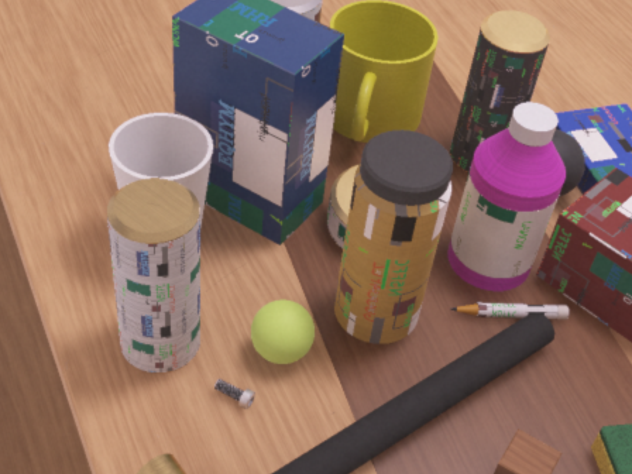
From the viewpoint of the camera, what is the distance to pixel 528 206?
641mm

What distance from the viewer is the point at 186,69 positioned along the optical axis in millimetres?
658

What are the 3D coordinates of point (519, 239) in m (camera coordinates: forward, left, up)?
(0.665, -0.144, -0.001)

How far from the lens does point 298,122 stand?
640 millimetres

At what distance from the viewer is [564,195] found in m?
0.786

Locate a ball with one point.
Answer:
(282, 332)

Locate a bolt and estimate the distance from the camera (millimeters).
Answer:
(236, 392), 614 millimeters

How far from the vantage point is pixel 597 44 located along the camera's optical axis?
3.105 ft

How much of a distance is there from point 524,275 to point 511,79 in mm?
149

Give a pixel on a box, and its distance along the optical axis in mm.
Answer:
(258, 103), 637 mm

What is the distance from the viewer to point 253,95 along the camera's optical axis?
0.635 meters

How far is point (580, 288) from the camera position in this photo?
692 mm

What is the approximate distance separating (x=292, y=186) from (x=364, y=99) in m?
0.107

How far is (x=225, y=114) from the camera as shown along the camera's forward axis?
0.664m

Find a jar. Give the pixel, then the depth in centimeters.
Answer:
[392, 234], 57.6 centimeters

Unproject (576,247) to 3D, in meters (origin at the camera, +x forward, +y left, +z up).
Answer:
(0.675, -0.187, -0.008)

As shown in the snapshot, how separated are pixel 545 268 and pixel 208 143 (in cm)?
26.9
